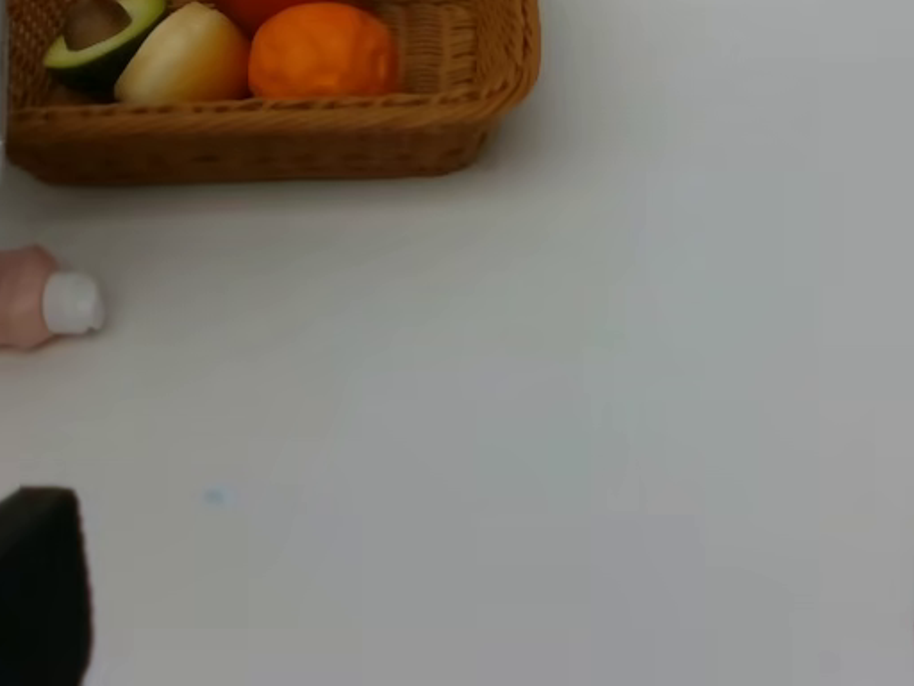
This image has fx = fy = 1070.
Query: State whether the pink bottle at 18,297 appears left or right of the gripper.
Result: Left.
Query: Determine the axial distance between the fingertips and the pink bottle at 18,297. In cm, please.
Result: Roughly 32.1 cm.
